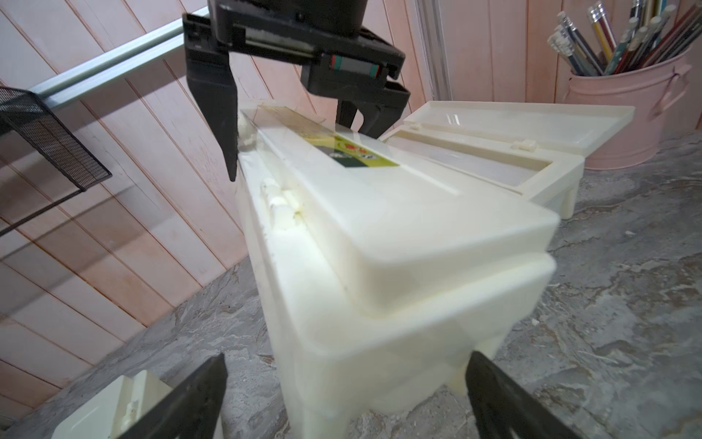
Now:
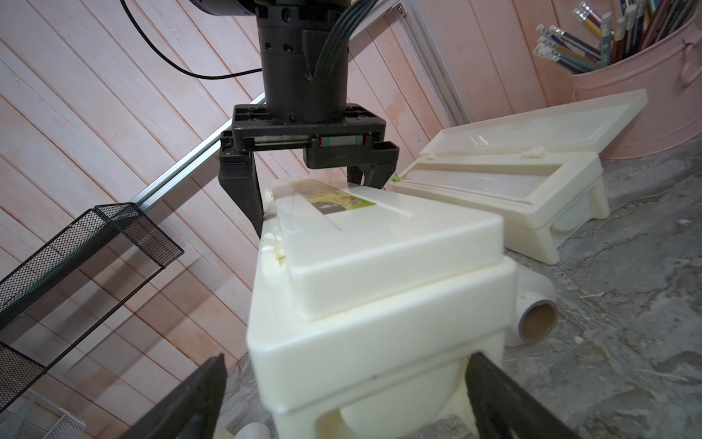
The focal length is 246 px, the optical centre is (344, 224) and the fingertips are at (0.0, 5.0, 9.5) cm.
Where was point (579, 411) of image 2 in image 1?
[530, 382]
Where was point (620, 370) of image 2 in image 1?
[566, 351]
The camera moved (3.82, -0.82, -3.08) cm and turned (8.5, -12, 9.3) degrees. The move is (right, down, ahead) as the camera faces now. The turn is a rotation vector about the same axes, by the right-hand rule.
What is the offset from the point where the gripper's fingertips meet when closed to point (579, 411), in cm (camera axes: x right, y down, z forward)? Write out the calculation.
Same point in image 1: (530, 382)
Lens distortion: small
Without the rotation = (530, 382) rotated by (-8.5, 12, -9.3) degrees = (702, 438)
Parallax in x = 702 - 579 = 123 px
Pixels from centre = 702 - 344 = 358 px
Depth = (focal length * move right - pixels from centre * move ahead) / parallax = (246 * 3.82 - 358 * (-3.08)) / 123 = (939.72 - (-1102.64)) / 123 = 2042.36 / 123 = 16.6 cm
Right of the camera ≈ 15.9 cm
Down from the camera ≈ 11.8 cm
Offset = (right, down, depth) - fingertips = (15.9, 11.8, 16.6) - (0.0, 5.0, 9.5) = (15.9, 6.8, 7.1) cm
Would the fingertips close on that exact spot? no
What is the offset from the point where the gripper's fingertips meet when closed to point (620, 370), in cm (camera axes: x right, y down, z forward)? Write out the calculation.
Same point in image 1: (566, 351)
Lens distortion: small
Without the rotation = (566, 351) rotated by (-8.5, 12, -9.3) degrees = (748, 389)
Parallax in x = 748 - 620 = 128 px
Pixels from centre = 748 - 344 = 404 px
Depth = (focal length * move right - pixels from centre * move ahead) / parallax = (246 * 3.82 - 404 * (-3.08)) / 128 = (939.72 - (-1244.32)) / 128 = 2184.04 / 128 = 17.1 cm
Right of the camera ≈ 19.2 cm
Down from the camera ≈ 9.5 cm
Offset = (right, down, depth) - fingertips = (19.2, 9.5, 17.1) - (0.0, 5.0, 9.5) = (19.2, 4.5, 7.6) cm
Would the fingertips close on that exact spot? no
